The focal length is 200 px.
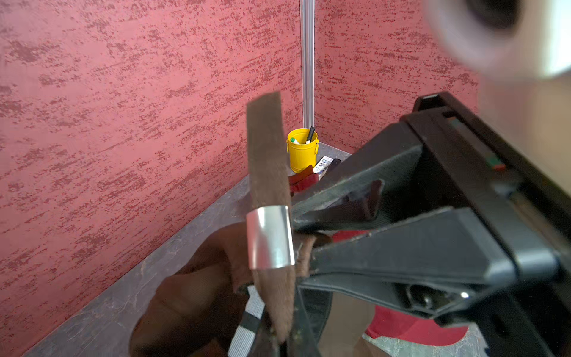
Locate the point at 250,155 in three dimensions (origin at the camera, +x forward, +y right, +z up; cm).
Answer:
(8.6, -1.4, 0.9)

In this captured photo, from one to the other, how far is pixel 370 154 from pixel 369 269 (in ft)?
0.170

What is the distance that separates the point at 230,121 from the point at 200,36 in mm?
198

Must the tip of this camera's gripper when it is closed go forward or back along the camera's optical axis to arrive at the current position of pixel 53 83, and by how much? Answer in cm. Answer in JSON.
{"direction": "forward", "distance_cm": 21.0}

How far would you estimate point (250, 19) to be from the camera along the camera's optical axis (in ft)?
1.674

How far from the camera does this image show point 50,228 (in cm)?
37.1

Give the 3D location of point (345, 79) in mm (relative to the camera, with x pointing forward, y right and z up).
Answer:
(679, 211, 309)

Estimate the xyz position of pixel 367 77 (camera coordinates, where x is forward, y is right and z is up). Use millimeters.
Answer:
(628, 264, 293)

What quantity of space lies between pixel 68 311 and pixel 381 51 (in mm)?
988

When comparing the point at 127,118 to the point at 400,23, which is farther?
the point at 400,23

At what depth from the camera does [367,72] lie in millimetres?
621

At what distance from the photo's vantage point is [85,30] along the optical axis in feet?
1.015

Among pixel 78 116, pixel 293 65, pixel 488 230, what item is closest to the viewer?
pixel 488 230

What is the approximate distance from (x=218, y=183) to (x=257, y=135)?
1.914 ft

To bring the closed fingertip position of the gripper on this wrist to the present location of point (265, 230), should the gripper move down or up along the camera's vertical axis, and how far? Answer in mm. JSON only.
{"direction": "up", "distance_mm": 32}

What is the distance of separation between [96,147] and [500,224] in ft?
1.729

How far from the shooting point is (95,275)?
0.465 meters

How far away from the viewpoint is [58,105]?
0.319m

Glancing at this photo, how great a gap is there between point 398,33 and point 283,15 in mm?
320

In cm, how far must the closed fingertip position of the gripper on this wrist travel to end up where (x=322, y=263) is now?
2.6

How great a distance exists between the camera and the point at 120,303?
45.2 centimetres

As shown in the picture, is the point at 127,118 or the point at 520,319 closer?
the point at 520,319

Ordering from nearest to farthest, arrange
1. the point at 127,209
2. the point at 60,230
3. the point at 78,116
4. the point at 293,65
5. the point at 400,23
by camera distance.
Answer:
the point at 78,116
the point at 60,230
the point at 127,209
the point at 400,23
the point at 293,65

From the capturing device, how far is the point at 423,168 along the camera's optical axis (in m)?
0.095

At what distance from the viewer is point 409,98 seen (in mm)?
579

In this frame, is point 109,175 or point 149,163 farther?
point 149,163

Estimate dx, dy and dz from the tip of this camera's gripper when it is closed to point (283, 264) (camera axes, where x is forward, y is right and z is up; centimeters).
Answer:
(-2.4, 0.0, 2.1)
